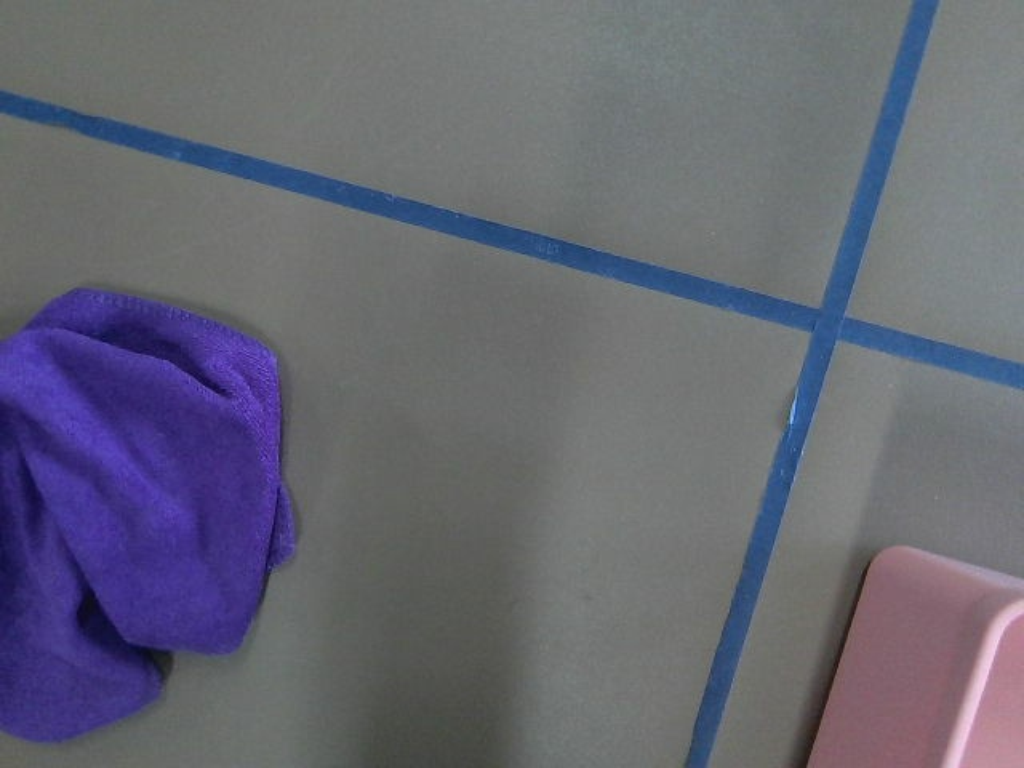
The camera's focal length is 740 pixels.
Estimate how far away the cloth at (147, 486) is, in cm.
32.4
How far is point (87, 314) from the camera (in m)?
0.32
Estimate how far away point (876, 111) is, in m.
0.30
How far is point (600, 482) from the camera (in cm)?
31.4
